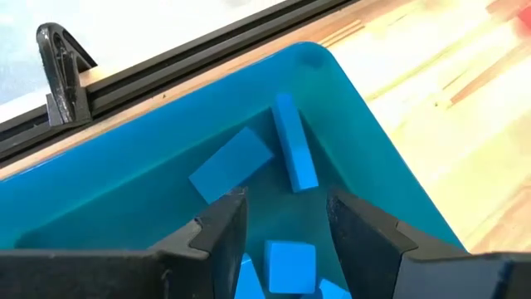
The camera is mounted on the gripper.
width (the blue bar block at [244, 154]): 3.0 centimeters
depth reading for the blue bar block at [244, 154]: 20.1 centimeters
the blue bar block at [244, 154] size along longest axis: 6.1 centimeters
